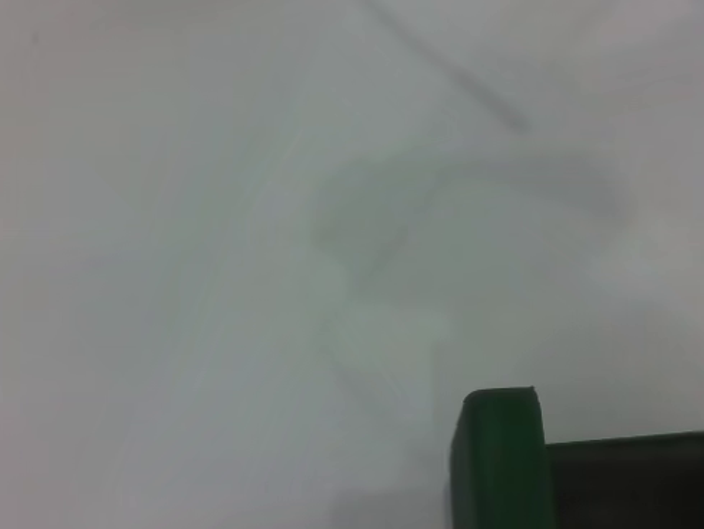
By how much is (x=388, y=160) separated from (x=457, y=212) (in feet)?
0.12

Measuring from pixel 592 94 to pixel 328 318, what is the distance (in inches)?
4.89

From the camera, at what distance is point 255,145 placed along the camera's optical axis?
368 millimetres

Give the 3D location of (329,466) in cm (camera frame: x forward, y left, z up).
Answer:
(29.7, 0.8, -6.9)

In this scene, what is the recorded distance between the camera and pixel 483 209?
12.50 inches

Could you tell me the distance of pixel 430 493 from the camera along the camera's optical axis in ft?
0.92

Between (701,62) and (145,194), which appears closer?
(701,62)

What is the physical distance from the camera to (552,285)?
0.30 m

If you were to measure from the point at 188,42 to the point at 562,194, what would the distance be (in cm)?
19.5

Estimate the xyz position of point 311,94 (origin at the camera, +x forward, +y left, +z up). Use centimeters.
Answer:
(36.9, 1.7, 7.1)

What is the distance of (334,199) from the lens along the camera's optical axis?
1.124 ft

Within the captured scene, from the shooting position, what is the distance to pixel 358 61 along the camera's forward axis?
0.37 metres

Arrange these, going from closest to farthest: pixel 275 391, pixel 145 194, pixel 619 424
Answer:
pixel 619 424 < pixel 275 391 < pixel 145 194

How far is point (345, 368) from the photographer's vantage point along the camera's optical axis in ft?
1.02

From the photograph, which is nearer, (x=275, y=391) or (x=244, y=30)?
(x=275, y=391)

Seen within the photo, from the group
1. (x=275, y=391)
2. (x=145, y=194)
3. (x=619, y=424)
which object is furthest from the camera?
(x=145, y=194)

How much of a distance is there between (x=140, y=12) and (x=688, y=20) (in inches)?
9.81

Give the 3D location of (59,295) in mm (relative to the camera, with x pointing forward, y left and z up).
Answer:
(373, 126, -13)

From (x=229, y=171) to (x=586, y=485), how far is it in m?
0.19

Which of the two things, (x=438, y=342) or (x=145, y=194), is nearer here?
(x=438, y=342)

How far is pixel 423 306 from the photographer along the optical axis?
310 millimetres

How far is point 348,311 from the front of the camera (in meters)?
0.32

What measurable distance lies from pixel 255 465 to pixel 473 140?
144 mm
